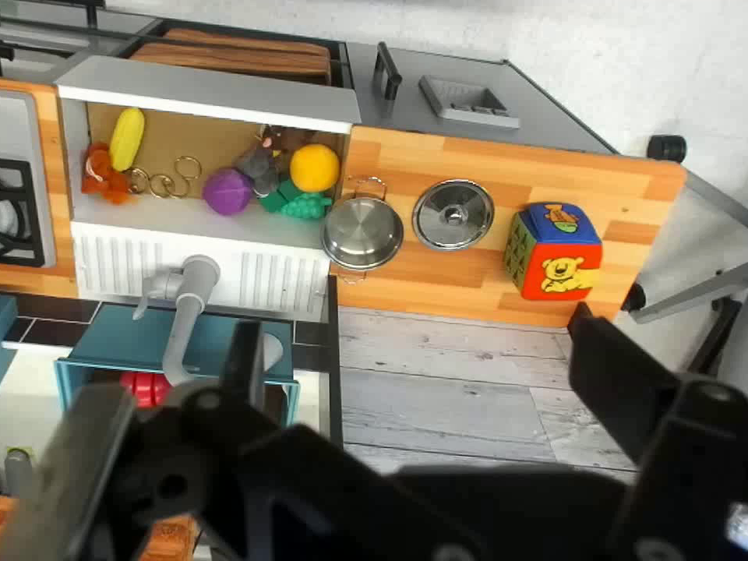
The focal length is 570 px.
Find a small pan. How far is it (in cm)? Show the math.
Location: (363, 232)
Opposite edges: (321, 234), (403, 234)
Apparent size = 403 - 321 = 82 px
Real size ≈ 9.8 cm
Distance = focal length * real size / apparent size = 570 * 9.8 / 82 = 68.1 cm
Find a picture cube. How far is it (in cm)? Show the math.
Location: (554, 251)
Opposite edges: (503, 251), (602, 251)
Apparent size = 602 - 503 = 99 px
Real size ≈ 11.3 cm
Distance = focal length * real size / apparent size = 570 * 11.3 / 99 = 65.1 cm
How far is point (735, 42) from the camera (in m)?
1.131
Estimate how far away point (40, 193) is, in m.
0.662
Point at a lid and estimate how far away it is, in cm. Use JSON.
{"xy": [453, 214], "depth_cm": 67.8}
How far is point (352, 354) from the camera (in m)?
0.670
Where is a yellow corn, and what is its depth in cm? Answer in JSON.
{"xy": [128, 139], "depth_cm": 72.0}
